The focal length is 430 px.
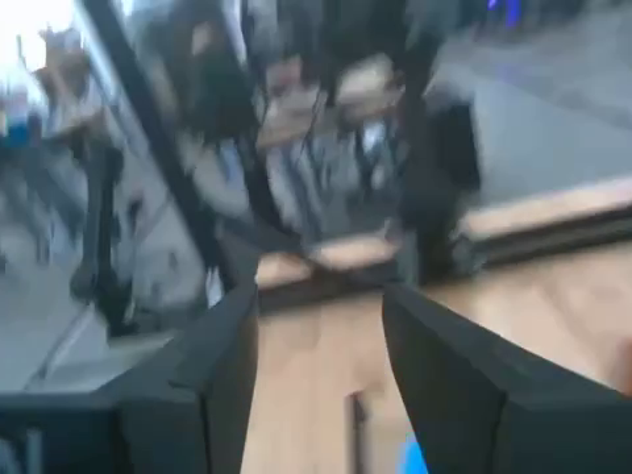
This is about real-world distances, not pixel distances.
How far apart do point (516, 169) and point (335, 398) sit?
285.7 cm

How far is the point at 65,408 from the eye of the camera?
0.032 m

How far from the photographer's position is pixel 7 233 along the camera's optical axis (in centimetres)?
352.3

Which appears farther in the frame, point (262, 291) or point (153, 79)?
point (262, 291)

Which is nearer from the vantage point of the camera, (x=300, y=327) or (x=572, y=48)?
(x=300, y=327)

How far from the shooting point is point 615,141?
2944 mm

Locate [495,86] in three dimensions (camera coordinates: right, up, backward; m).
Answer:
(1.896, 1.602, -4.708)

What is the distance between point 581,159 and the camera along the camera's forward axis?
2.868 m

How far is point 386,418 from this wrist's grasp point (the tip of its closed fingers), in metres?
0.469

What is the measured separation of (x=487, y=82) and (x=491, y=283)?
4767 millimetres

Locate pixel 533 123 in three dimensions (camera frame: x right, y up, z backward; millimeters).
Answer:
(1739, 914, -3582)

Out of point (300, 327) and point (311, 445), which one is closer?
point (311, 445)

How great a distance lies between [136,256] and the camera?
2.773 feet

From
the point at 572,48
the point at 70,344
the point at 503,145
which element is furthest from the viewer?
the point at 572,48

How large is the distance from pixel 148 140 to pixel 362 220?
202.1 centimetres

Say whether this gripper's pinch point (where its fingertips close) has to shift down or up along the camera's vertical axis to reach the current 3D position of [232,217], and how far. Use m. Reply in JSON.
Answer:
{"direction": "up", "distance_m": 0.049}

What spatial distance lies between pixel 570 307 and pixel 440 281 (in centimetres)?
18.2

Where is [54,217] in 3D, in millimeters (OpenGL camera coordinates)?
(-2238, 163, -3468)

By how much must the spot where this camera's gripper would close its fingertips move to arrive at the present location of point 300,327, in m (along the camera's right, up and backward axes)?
(-0.028, -0.133, -0.610)

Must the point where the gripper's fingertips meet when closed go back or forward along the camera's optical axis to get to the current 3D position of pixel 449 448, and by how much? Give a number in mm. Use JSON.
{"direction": "back", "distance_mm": 31}

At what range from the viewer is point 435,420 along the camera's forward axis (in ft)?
0.270

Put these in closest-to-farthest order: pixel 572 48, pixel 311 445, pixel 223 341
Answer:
pixel 223 341, pixel 311 445, pixel 572 48

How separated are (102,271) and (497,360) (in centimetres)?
77.6

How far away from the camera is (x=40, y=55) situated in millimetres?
3318

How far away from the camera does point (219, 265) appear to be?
695mm

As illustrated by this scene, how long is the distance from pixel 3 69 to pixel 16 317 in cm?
203.2

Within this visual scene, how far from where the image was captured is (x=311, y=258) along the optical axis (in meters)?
0.720
